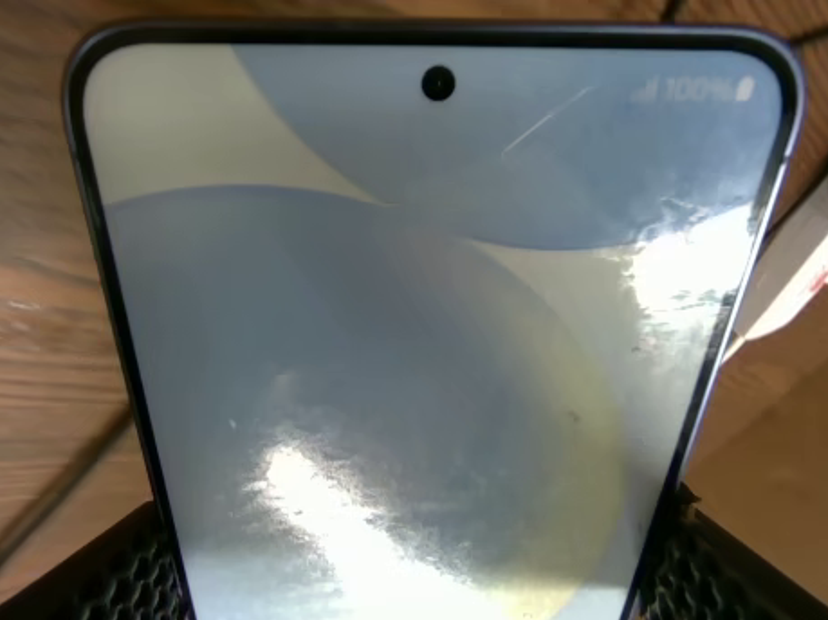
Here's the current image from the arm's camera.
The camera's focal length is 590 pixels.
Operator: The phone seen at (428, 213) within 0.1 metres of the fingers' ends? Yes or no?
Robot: Yes
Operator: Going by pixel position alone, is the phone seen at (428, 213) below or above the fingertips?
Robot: Above
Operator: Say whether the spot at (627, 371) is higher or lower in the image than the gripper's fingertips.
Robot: Higher
